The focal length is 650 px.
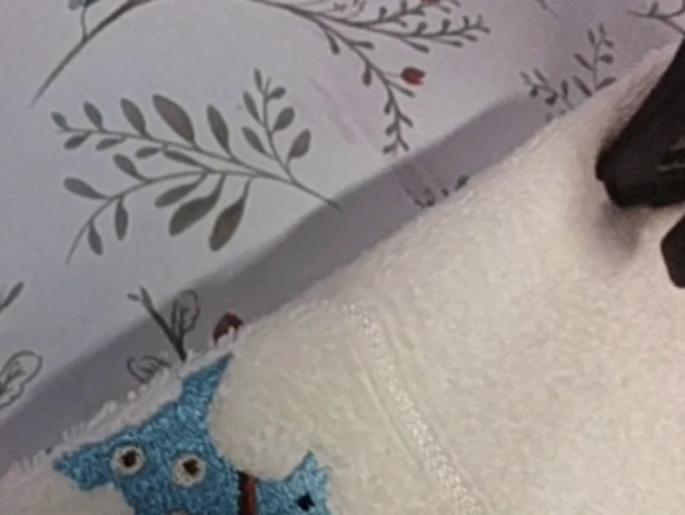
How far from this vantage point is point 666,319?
0.152 m

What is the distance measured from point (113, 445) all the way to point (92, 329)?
2.2 centimetres

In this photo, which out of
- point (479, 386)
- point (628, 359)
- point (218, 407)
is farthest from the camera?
point (628, 359)

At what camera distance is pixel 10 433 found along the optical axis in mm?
94

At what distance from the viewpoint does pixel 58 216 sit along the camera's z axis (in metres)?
0.106

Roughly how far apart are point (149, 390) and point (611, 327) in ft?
0.340

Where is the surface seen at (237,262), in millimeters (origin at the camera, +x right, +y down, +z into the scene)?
(-19, 1, 118)

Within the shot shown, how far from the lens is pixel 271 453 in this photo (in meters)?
0.101

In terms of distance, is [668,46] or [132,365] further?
[668,46]

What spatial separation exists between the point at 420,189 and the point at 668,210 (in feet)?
0.249

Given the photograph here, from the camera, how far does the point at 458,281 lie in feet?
0.416

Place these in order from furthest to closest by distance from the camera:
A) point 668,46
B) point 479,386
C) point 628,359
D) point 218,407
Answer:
point 668,46 → point 628,359 → point 479,386 → point 218,407

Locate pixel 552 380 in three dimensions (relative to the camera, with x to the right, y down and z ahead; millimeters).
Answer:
(45, 25, 132)

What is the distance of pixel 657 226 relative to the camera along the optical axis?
160 millimetres

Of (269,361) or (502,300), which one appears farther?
(502,300)

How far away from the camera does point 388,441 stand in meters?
0.111

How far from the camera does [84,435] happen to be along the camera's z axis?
9.2 cm

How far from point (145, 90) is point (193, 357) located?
0.052 m

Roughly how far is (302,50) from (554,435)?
9.8cm

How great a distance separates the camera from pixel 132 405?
3.78 inches

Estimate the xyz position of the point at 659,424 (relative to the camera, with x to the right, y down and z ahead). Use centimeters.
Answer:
(7.8, 4.0, 14.3)

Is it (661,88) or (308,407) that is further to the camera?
(661,88)

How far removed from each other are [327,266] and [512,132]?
0.209 ft
